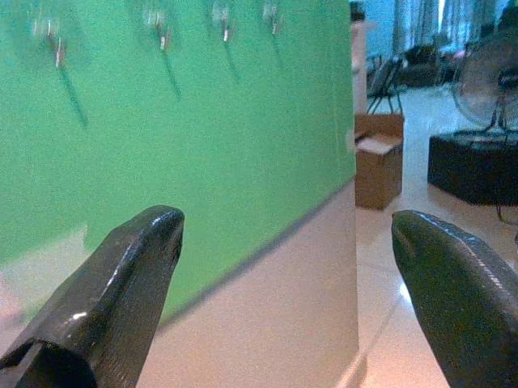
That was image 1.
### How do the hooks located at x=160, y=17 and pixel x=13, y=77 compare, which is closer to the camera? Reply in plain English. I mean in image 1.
It's pixel x=13, y=77.

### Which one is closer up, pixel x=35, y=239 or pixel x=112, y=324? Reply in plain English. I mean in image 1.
Should be pixel x=112, y=324.

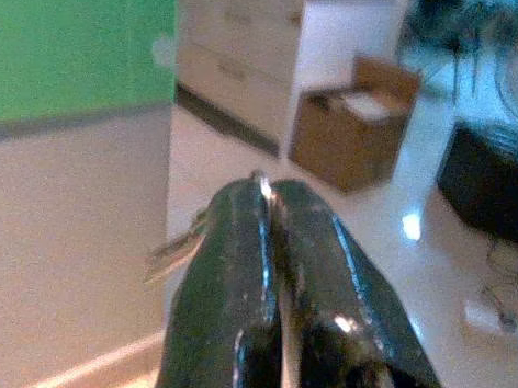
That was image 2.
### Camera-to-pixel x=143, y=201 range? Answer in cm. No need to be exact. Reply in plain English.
I'd say 75 cm.

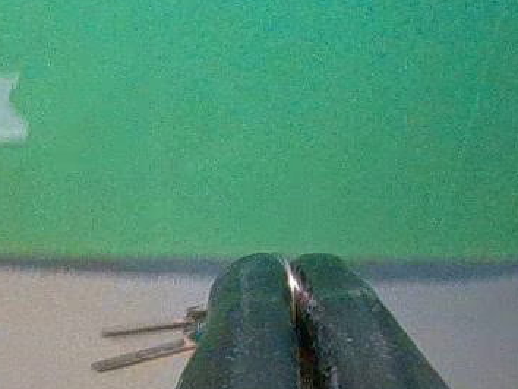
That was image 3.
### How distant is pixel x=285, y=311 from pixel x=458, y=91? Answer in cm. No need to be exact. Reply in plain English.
Best guess: 40 cm.

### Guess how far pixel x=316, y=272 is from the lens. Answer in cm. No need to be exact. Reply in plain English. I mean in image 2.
The camera is 7 cm from pixel x=316, y=272.

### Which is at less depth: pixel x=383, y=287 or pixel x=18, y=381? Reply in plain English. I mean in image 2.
Pixel x=383, y=287 is closer to the camera.

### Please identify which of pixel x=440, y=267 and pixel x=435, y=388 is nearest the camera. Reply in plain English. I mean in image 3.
The closer one is pixel x=435, y=388.

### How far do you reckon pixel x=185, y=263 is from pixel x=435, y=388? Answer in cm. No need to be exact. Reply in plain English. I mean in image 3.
That's roughly 42 cm.

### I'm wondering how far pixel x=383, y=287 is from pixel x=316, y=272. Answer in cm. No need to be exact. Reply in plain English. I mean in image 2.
About 1 cm, straight-line.

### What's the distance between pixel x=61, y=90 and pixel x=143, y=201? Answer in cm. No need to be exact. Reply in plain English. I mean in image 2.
My estimate is 24 cm.

